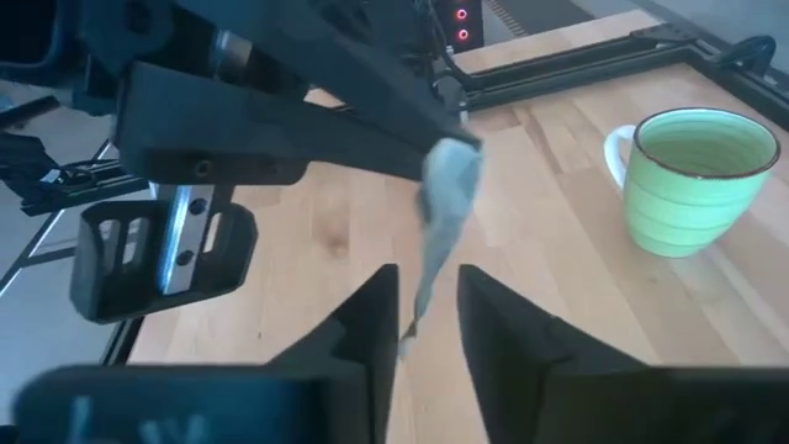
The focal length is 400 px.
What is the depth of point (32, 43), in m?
0.101
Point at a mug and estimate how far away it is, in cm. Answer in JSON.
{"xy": [705, 153], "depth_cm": 31.8}
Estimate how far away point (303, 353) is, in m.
0.061
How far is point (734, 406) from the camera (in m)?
0.034
